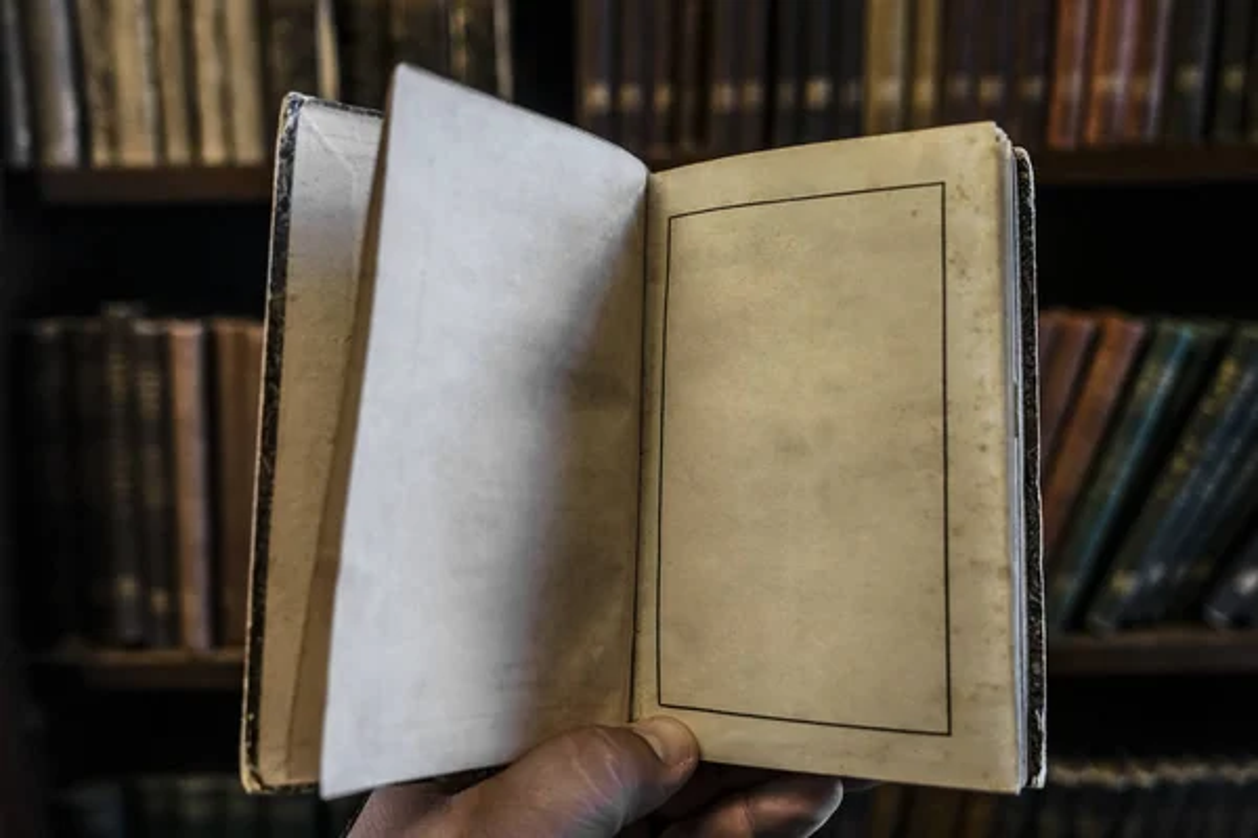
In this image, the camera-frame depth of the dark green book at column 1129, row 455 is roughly 832 millimeters.
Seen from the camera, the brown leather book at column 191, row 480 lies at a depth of 847 millimeters.
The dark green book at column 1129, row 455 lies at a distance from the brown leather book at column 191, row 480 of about 616 millimeters.
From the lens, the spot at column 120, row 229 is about 996 millimeters away.
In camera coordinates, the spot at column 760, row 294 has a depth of 581 millimeters.
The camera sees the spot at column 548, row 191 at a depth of 569 millimeters.
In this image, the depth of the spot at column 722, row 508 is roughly 582 millimeters.
